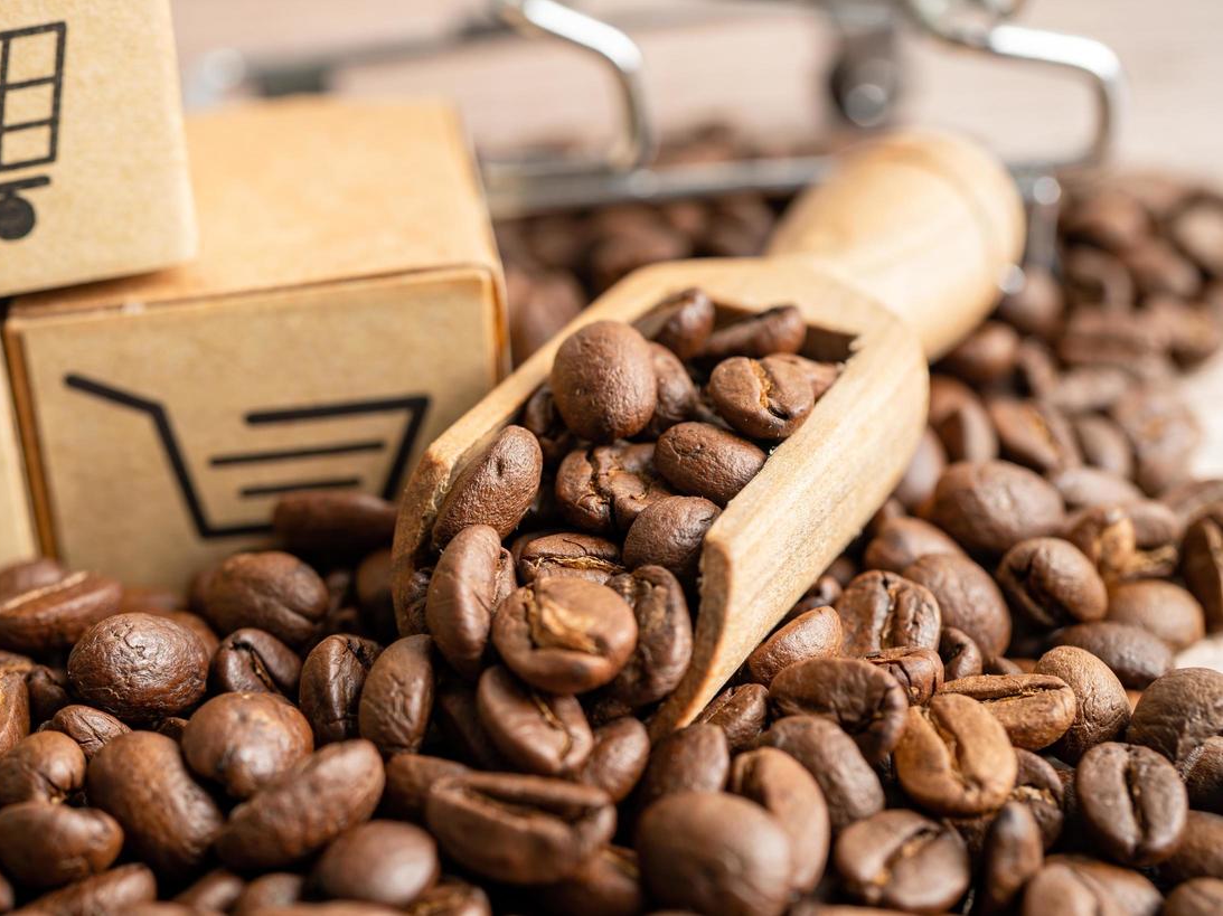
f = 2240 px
Not the length, the width: how wide is the brown cardboard box at (264, 337)? I need it in centimetres. Round it. Digits only.
=> 4
Not the length, the width: how wide is the wooden scoop handle at (914, 229)? I need it in centimetres. Round it. Digits only.
=> 2
How much distance separates the camera from the wooden scoop handle at (914, 229)? I need it in centimetres. Round it. Digits only.
=> 18
Camera distance of the wooden scoop at (856, 438)? I need it in centimetres. Round it. Digits only.
=> 15
